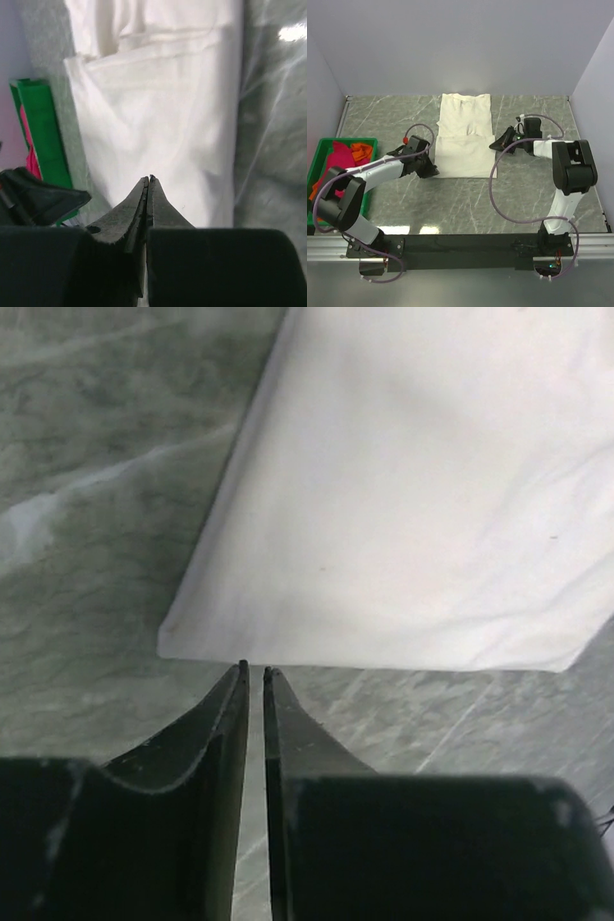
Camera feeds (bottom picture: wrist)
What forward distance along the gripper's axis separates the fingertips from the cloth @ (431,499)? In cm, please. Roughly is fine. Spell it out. Six centimetres
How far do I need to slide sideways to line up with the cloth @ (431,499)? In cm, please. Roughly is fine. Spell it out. Six centimetres right
